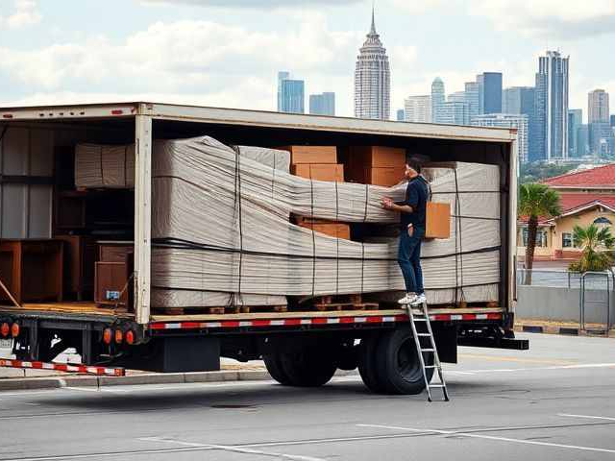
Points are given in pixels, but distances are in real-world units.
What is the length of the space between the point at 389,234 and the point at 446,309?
49.2 inches

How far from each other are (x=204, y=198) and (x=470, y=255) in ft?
14.7

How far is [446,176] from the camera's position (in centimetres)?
1824

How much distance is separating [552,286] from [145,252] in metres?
26.0

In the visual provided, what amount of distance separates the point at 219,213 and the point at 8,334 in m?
2.84

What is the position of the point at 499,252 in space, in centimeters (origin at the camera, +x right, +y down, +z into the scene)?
(263, 30, 1914)

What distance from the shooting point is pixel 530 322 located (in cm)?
3806

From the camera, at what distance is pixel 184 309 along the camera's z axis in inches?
611

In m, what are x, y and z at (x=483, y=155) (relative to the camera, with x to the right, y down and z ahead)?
(2.46, -1.05, 19.43)

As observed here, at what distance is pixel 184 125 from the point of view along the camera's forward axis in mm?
16728

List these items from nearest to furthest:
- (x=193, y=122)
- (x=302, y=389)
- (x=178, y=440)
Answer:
(x=178, y=440), (x=193, y=122), (x=302, y=389)

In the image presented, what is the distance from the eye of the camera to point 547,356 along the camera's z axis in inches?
1018

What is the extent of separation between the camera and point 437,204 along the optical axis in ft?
58.4

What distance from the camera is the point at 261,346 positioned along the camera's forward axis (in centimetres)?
1670

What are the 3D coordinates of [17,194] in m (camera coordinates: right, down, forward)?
(-3.52, -0.44, 16.88)

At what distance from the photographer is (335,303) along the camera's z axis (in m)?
17.1

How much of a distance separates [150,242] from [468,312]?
205 inches

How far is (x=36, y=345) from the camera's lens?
52.0ft

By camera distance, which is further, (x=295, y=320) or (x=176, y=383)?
(x=176, y=383)

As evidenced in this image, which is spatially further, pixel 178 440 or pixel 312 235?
pixel 312 235

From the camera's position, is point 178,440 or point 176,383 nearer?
point 178,440

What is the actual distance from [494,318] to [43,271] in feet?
19.9

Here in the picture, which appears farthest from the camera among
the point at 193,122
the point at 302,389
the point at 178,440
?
the point at 302,389
